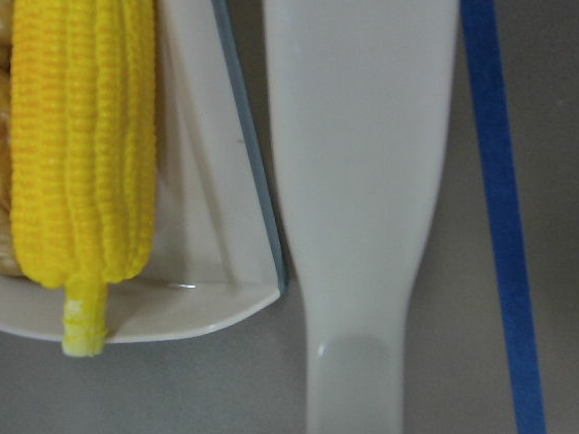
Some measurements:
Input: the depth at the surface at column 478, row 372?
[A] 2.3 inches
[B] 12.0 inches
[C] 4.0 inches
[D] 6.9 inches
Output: [D] 6.9 inches
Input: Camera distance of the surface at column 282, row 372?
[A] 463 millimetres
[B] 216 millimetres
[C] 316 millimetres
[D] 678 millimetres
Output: [B] 216 millimetres
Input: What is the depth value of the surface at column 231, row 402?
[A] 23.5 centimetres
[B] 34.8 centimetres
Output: [A] 23.5 centimetres
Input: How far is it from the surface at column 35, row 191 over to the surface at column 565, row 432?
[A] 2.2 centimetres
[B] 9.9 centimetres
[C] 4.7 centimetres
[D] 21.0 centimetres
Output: [D] 21.0 centimetres
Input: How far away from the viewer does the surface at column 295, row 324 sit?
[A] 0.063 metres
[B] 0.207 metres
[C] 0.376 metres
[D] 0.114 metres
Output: [B] 0.207 metres
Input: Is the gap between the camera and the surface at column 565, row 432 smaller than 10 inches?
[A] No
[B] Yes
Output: [B] Yes
